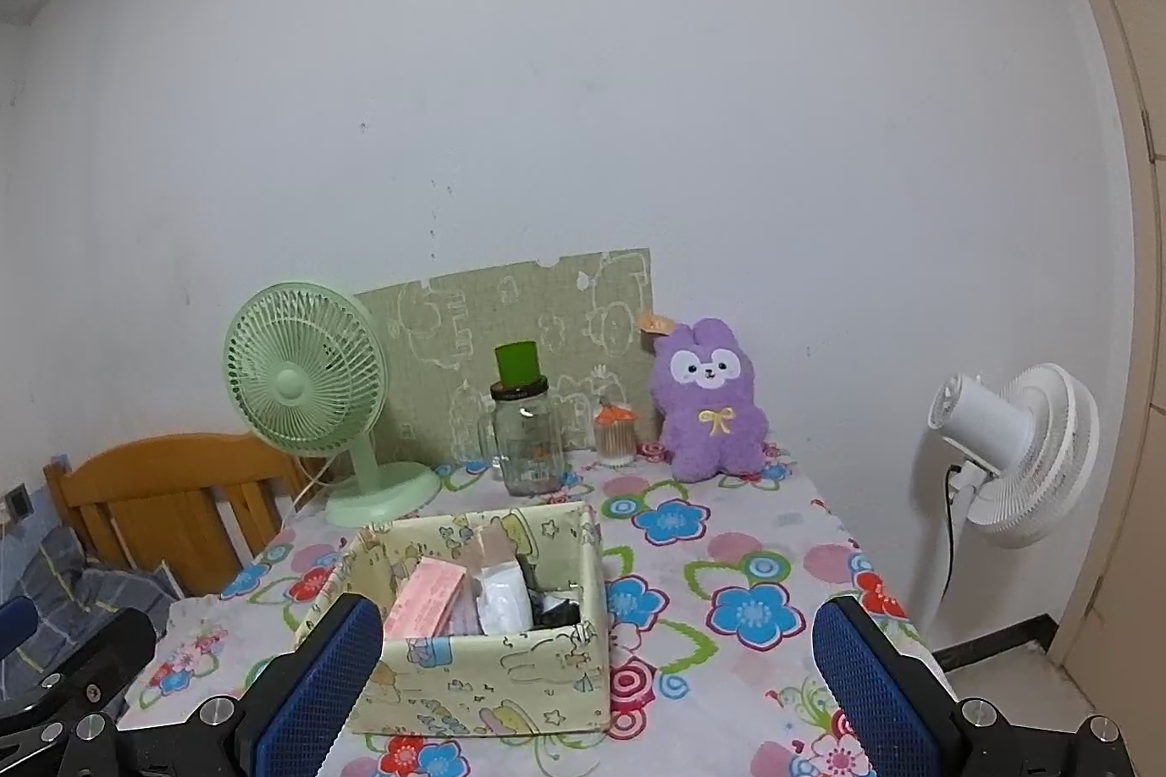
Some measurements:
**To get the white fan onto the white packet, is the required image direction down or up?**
down

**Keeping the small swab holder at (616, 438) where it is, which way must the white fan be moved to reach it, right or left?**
left

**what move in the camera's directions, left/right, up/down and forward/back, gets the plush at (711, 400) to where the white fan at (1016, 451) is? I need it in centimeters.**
right by 45.4 / down by 6.2 / back by 6.2

